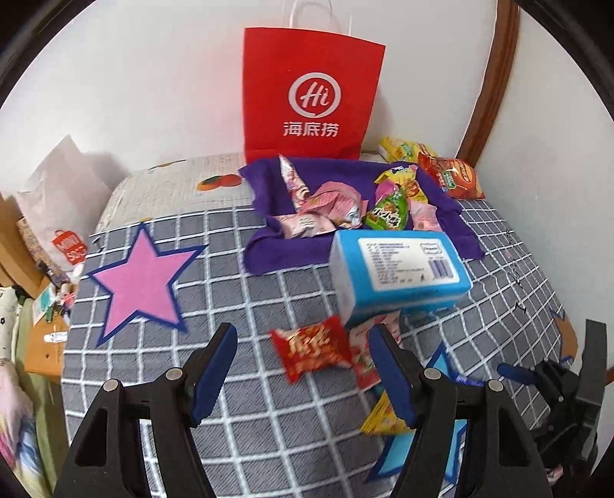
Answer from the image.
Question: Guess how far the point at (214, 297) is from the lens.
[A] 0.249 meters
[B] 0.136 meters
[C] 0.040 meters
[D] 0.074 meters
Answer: [A] 0.249 meters

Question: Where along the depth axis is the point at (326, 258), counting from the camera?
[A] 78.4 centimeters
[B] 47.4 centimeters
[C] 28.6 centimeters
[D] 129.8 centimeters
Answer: [C] 28.6 centimeters

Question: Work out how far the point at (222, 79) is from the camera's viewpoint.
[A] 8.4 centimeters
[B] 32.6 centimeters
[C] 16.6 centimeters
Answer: [B] 32.6 centimeters

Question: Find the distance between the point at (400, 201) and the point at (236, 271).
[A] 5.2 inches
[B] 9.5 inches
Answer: [B] 9.5 inches

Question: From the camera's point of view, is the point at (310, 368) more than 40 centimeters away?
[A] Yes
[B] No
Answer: [B] No

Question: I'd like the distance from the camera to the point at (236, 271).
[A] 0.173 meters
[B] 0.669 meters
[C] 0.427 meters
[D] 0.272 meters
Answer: [D] 0.272 meters

